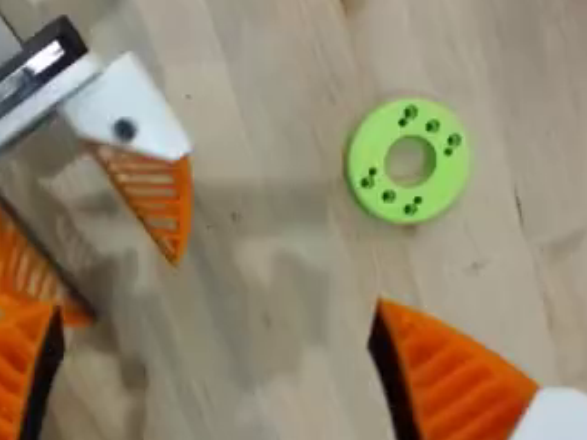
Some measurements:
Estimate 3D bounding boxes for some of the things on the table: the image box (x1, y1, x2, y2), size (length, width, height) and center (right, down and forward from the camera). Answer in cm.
1. green plastic ring: [345, 98, 471, 225]; [8.7, 8.7, 2.1]; [8.0, -4.1, 51.5] cm

